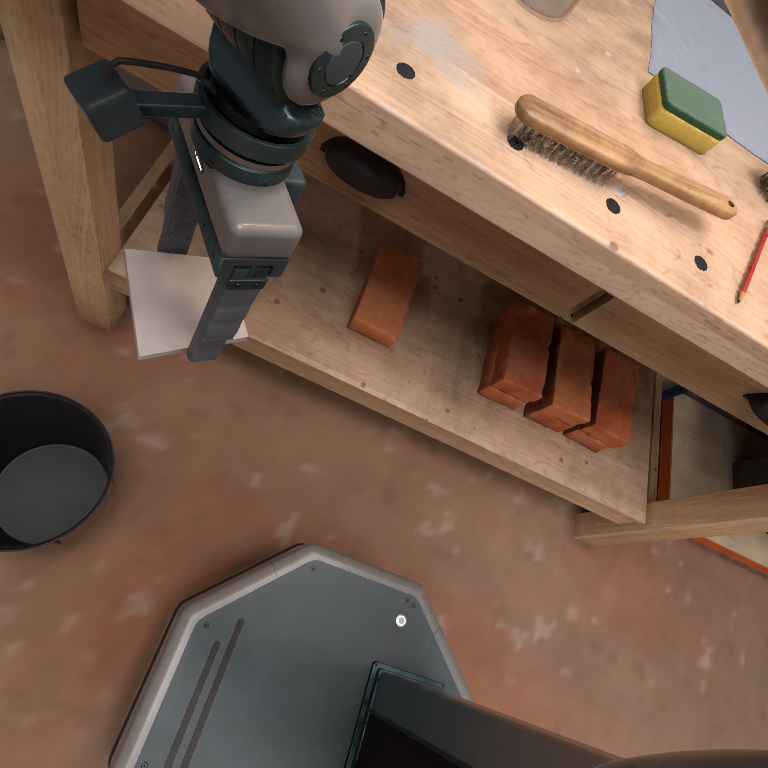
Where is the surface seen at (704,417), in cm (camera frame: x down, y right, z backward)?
(10.9, 104.2, -168.4)

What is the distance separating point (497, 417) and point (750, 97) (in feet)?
2.303

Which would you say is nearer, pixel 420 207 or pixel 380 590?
pixel 420 207

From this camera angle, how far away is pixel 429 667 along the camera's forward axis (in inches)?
35.91

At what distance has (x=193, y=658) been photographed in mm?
780

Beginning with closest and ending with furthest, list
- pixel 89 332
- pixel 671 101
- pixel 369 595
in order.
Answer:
pixel 671 101, pixel 369 595, pixel 89 332

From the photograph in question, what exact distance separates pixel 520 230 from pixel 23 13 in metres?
0.537

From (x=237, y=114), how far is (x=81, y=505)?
38.09 inches

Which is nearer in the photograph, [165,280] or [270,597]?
[165,280]

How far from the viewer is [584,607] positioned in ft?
4.540

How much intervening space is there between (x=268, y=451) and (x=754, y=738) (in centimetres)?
158.3

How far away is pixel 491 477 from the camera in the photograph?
4.607 ft

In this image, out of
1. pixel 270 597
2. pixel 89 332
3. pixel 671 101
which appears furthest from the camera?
pixel 89 332

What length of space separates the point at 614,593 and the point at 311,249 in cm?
122.3

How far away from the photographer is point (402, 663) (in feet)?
2.941

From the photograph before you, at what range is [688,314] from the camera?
53.9 cm

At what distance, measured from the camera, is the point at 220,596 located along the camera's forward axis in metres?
0.826

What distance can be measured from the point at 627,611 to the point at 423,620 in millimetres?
808

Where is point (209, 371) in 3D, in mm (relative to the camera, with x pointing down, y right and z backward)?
(-29, -403, -1197)

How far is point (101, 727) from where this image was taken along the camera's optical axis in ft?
2.994

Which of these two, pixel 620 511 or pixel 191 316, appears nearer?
pixel 191 316

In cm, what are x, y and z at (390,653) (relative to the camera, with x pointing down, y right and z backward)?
(46.5, 1.1, -89.4)

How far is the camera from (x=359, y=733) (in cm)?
82.7
